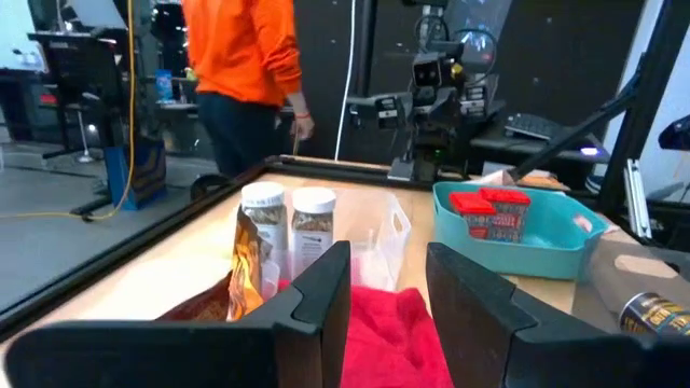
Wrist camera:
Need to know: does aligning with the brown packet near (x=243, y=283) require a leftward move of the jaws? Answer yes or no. Yes.
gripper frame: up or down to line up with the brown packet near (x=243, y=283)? Down.
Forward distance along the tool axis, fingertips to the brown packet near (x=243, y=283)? 11.6 cm.
